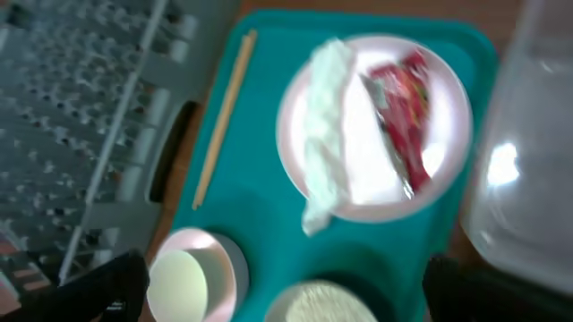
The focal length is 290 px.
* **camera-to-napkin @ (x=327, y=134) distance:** 319 mm
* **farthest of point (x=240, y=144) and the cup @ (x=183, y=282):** point (x=240, y=144)
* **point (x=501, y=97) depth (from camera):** 252 mm
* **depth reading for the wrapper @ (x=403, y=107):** 275 mm
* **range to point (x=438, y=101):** 275 mm
